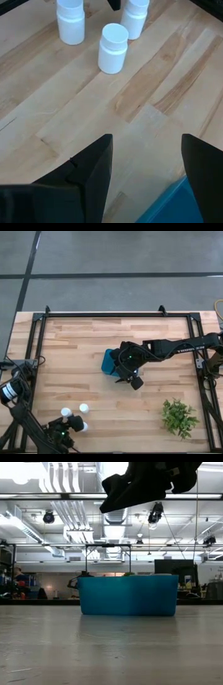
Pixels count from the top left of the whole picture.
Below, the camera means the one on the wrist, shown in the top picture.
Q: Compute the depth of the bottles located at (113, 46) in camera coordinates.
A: I'd estimate 10.6 inches.
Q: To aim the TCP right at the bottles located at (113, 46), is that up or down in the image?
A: Up, in the image.
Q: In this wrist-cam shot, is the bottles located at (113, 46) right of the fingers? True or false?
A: false
